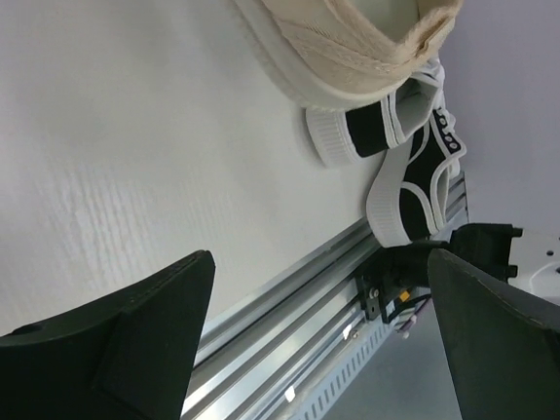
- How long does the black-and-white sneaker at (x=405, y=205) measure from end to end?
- About 174 millimeters, I think.
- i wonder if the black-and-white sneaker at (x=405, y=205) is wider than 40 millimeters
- yes
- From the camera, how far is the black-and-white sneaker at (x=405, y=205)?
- I'd estimate 420 millimeters.
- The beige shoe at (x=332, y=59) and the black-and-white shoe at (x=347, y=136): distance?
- 183 millimeters
